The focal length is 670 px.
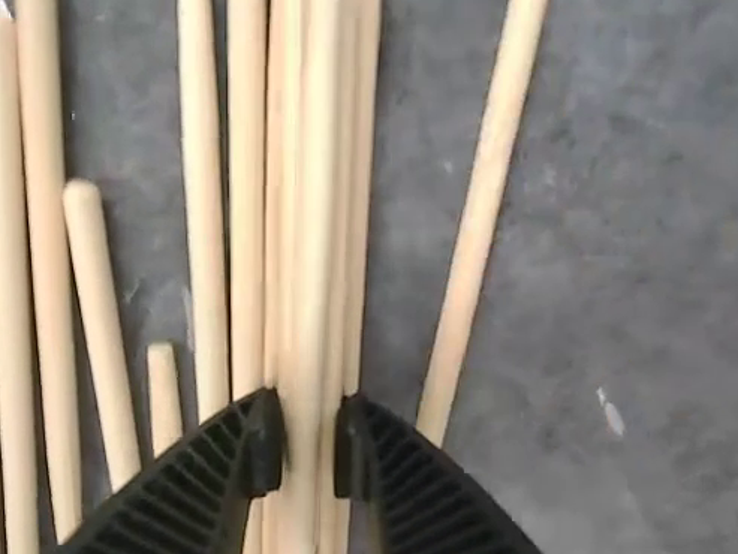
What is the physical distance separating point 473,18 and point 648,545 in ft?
0.36

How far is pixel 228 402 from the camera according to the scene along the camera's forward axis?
5.08 inches

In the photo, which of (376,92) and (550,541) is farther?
(550,541)

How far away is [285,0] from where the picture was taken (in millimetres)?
106

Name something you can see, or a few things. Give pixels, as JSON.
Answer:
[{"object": "pale round wooden chopstick", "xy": [315, 246]}]

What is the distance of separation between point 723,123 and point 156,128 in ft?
0.31

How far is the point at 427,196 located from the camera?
11.6 centimetres

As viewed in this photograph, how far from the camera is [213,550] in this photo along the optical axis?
0.295ft

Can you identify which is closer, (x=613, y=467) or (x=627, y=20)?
(x=627, y=20)

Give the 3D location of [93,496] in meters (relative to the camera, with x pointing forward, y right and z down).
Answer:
(0.134, -0.056, 0.044)

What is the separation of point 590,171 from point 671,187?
0.56 inches

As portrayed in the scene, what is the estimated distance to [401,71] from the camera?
11.1 cm

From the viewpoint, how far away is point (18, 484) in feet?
0.42

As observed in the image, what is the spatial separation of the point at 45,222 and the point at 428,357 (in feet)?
0.23

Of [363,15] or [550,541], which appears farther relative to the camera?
[550,541]

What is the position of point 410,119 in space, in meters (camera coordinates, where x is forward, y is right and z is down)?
(0.113, 0.007, -0.026)

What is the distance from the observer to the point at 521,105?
112 millimetres

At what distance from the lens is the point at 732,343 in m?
0.12
